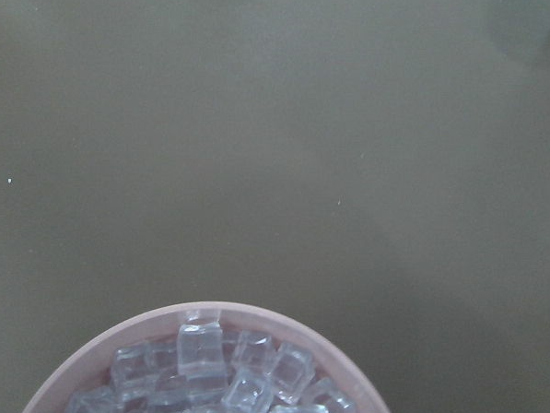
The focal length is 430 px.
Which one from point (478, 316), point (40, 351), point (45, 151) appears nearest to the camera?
point (40, 351)

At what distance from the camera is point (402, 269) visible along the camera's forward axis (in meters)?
0.342

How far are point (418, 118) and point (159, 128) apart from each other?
22.7cm

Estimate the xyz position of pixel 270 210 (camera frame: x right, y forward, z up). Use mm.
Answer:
(-4, 355, -3)

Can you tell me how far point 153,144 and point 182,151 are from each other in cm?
2.6

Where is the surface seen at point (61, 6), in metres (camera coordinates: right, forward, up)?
(-0.199, 0.399, 0.186)

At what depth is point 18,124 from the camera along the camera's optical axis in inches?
14.33

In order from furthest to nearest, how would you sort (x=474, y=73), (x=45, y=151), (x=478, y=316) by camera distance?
1. (x=474, y=73)
2. (x=45, y=151)
3. (x=478, y=316)

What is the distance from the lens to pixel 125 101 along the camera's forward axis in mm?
376

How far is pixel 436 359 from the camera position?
323mm

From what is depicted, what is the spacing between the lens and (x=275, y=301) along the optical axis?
330 mm

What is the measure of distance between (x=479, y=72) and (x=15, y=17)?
43.2cm

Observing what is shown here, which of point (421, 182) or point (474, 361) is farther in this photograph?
point (421, 182)

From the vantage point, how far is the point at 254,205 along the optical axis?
356 millimetres

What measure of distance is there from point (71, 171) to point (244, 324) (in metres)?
0.208

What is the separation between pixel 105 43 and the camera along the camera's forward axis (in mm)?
391

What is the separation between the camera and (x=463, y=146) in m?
0.375

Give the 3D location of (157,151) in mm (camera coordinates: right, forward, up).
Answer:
(-100, 364, 47)

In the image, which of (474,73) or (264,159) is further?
(474,73)

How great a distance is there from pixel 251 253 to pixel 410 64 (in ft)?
0.752

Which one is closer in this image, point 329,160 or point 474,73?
point 329,160

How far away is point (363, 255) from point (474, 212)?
10.2 cm

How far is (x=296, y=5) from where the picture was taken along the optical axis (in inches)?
16.26
